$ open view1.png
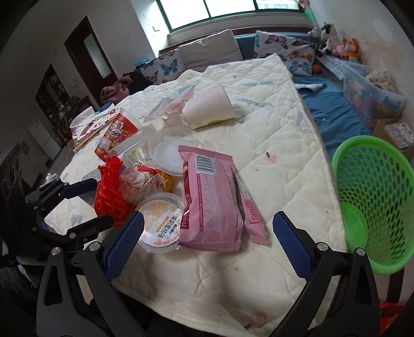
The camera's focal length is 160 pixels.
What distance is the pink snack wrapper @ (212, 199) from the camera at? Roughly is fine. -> Roughly 6 inches.
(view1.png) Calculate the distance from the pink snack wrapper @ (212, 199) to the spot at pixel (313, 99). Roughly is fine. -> I'd say 39 inches.
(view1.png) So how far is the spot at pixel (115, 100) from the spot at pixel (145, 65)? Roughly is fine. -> Around 21 inches, point to point.
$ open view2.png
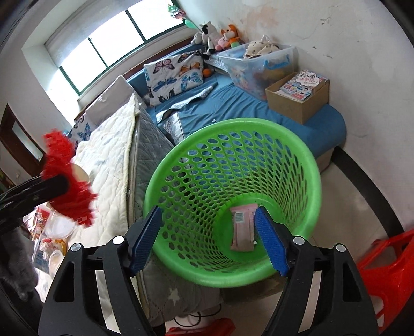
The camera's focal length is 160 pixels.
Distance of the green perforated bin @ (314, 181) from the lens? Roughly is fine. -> 6 inches, roughly.
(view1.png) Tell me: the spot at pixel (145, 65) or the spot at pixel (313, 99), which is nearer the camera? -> the spot at pixel (313, 99)
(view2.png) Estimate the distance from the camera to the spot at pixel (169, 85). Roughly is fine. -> Somewhere near 52 inches.
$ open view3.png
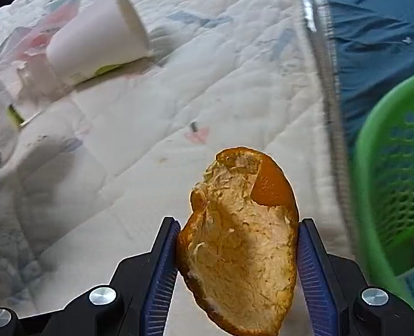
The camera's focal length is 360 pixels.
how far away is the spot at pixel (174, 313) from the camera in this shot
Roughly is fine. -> 7 inches from the camera.
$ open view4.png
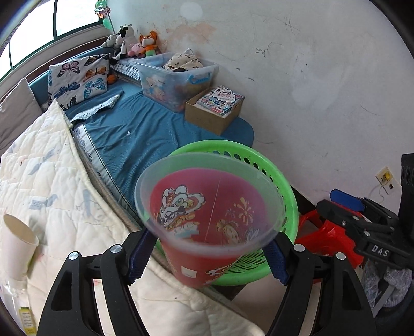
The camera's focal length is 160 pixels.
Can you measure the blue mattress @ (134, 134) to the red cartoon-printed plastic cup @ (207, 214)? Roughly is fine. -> About 27 inches.
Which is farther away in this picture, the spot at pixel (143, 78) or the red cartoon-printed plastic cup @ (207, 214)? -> The spot at pixel (143, 78).
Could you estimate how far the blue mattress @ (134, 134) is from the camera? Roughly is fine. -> 27 inches from the camera.
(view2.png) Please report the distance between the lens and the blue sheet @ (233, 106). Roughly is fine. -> The depth is 32 inches.
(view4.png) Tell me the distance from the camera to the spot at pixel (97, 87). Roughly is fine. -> 35 inches or so.
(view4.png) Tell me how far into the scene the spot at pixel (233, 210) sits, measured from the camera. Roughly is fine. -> I'd estimate 5 inches.
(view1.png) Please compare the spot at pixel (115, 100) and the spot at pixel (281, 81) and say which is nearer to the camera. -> Pretty sure it's the spot at pixel (281, 81).
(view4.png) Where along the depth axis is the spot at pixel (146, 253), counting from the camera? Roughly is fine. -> It's 3 inches away.
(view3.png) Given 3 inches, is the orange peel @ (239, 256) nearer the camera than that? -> No
